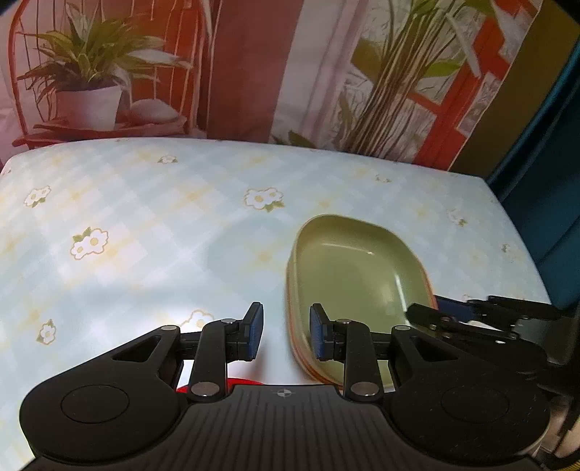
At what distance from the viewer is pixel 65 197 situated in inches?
8.96

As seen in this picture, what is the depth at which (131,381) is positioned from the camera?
2.21 inches

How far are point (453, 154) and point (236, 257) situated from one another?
48.2cm

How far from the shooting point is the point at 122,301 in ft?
0.62

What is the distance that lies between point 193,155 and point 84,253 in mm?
183

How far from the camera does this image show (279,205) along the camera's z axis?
29.4cm

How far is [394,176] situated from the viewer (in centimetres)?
39.2

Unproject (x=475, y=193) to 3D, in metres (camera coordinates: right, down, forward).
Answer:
(0.378, -0.099, 0.437)

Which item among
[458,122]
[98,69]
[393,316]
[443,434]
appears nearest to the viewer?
[443,434]

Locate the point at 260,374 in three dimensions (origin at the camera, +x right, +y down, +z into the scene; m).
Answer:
(-0.019, 0.097, 0.185)

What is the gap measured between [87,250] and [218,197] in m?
0.15

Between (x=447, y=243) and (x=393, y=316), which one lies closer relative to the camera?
(x=393, y=316)

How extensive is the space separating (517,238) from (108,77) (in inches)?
29.98

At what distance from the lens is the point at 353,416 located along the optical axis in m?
0.05

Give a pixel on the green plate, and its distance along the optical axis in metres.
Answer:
[355,286], 0.224 metres

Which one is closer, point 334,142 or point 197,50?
point 197,50

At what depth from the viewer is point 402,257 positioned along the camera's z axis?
23.7cm

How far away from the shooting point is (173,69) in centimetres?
30.9
